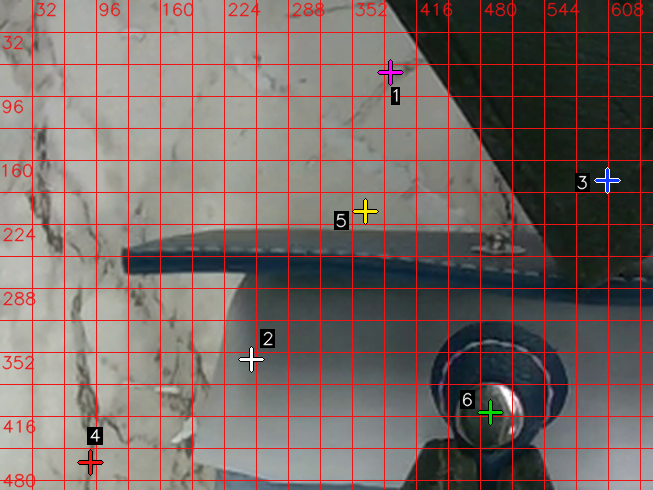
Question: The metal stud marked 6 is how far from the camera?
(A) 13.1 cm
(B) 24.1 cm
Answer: A

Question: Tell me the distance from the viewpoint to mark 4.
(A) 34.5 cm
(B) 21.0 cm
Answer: B

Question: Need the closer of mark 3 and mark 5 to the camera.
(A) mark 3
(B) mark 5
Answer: A

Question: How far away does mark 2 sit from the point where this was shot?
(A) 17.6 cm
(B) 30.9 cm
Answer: A

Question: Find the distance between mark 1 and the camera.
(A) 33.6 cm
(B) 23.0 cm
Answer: B

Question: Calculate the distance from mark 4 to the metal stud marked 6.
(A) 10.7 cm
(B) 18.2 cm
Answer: A

